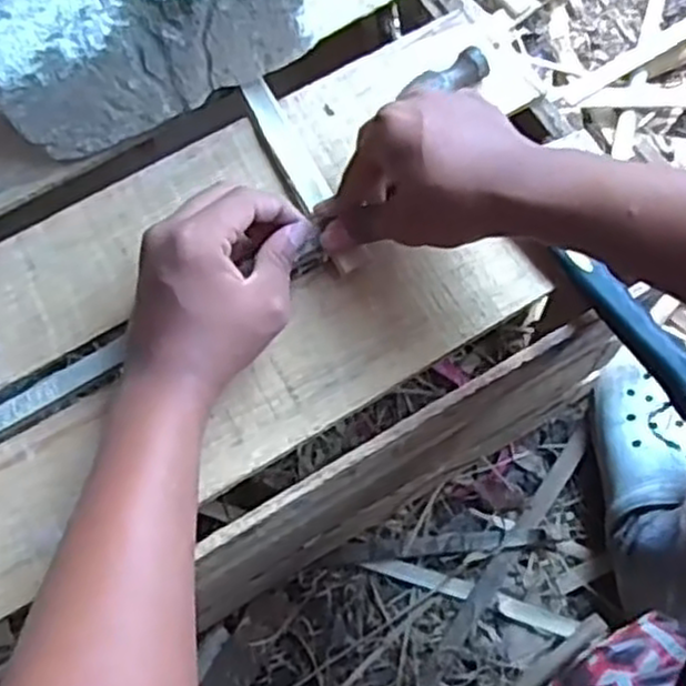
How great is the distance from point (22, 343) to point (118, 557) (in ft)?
0.658

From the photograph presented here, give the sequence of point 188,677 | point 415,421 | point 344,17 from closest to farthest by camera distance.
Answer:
point 188,677
point 415,421
point 344,17

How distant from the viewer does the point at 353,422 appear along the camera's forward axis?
0.829 metres

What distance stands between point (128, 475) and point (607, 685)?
0.376 metres

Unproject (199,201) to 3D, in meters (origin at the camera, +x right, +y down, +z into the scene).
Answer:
(-0.080, -0.080, 0.459)

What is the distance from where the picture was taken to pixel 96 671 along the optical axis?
329 mm

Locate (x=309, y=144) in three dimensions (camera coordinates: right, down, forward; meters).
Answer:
(-0.022, -0.132, 0.536)

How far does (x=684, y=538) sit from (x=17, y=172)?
1.860 ft

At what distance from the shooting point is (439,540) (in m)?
0.800

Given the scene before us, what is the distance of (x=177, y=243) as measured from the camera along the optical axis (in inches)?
17.26

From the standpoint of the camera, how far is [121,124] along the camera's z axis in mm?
521

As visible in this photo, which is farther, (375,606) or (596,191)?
(375,606)

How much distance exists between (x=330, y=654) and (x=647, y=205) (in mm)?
566

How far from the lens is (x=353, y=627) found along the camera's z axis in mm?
796

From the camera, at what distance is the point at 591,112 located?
0.889m

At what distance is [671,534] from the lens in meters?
0.675

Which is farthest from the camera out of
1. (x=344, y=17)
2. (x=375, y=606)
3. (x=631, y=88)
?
(x=631, y=88)

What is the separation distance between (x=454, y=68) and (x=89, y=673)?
40.0cm

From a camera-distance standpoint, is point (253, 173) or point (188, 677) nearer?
point (188, 677)

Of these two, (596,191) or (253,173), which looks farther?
(253,173)

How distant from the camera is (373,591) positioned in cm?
80.6

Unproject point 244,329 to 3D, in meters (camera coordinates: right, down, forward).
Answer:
(-0.052, -0.009, 0.450)

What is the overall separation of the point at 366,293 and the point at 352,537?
0.362 metres
